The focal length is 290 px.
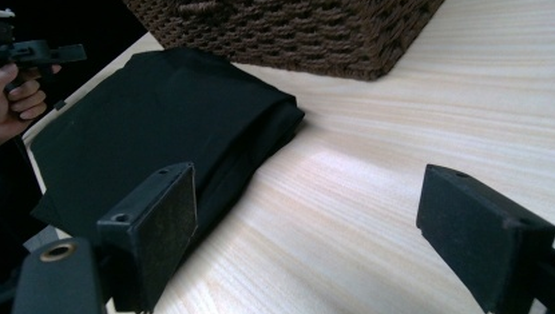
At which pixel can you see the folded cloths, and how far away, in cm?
(162, 123), 24.0 cm

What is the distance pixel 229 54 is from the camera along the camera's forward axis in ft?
1.065

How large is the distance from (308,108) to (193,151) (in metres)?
0.090

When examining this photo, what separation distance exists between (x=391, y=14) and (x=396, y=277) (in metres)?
0.162

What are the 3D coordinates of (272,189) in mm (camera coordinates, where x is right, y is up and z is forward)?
(-3, -20, 183)

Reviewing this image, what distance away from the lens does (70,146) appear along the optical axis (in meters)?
0.269

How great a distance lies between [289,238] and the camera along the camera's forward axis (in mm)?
155

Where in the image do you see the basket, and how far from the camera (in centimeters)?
[296, 28], 21.8 centimeters

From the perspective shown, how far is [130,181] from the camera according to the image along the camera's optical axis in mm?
212

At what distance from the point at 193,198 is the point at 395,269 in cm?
9.0

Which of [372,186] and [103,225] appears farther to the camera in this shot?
[372,186]

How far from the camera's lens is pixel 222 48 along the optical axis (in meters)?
0.326

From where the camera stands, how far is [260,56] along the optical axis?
11.21 inches

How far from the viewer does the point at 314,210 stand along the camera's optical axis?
0.524ft

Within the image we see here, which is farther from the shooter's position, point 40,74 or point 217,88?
point 40,74

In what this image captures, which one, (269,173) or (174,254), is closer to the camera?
(174,254)

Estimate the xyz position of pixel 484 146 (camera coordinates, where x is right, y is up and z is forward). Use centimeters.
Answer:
(10.1, 0.5, 14.1)

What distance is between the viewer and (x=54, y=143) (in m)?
0.282

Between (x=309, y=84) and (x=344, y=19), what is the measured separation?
6.6cm
